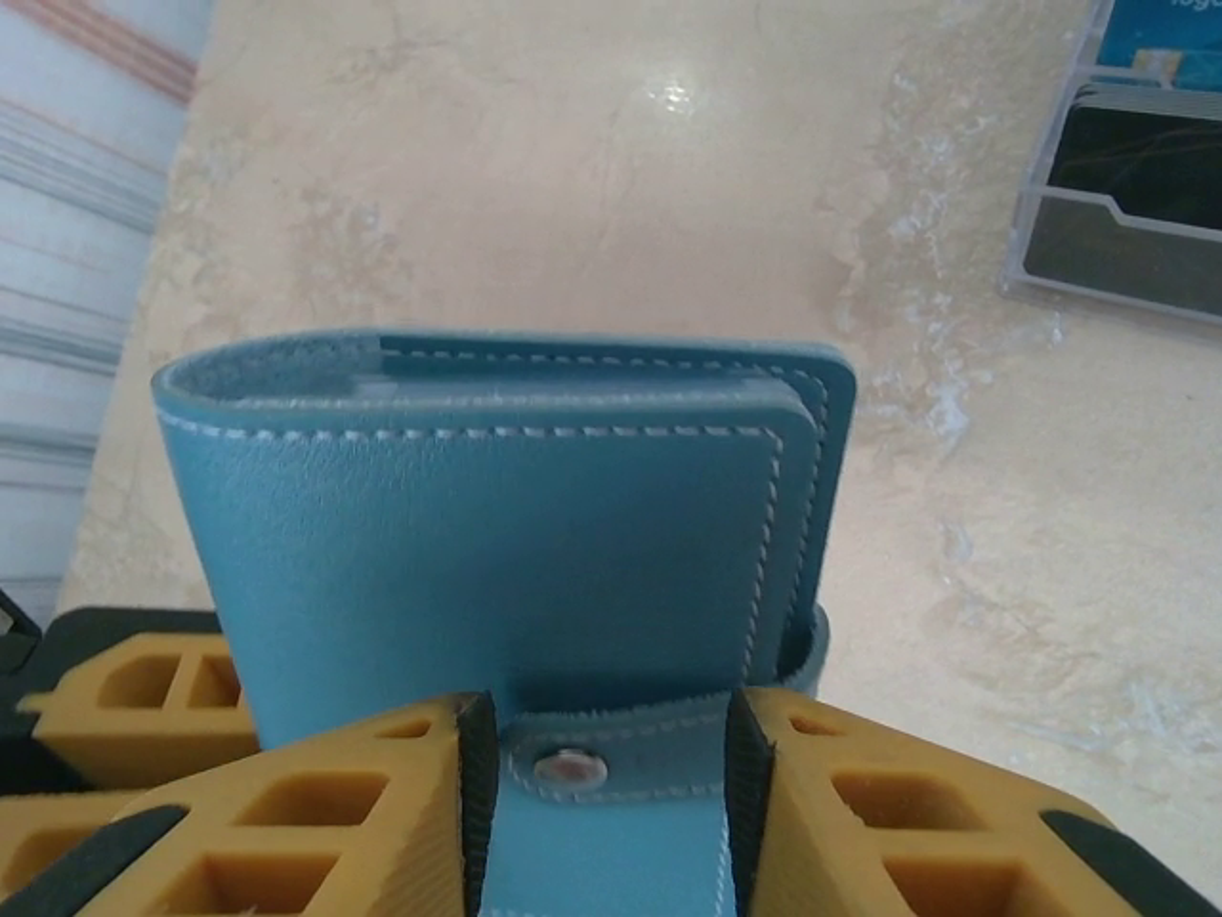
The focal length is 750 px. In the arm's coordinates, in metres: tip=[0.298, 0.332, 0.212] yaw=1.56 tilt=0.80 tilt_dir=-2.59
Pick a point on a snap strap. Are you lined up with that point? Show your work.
Snap strap: pixel (631, 770)
Spot straight below the gripper: (620, 722)
Offset right in the picture ≈ -0.002 m
Offset up in the picture ≈ -0.007 m
Picture right, in the arm's axes = (cos(yaw), sin(yaw)) = (cos(1.56), sin(1.56)) = (0.011, 1.000)
Picture up, in the arm's axes = (-sin(yaw), cos(yaw)) = (-1.000, 0.011)
Move = offset right * picture right + offset up * picture up = -0.002 * (0.011, 1.000) + (-0.007) * (-1.000, 0.011) = (0.007, -0.002) m
Goal = tip + move = (0.298, 0.332) + (0.007, -0.002) = (0.305, 0.330) m
Length of the move = sqrt(0.007^2 + (-0.002)^2) = 0.007 m
Lined up (within 0.02 m)? 0.007 < 0.02, so yes
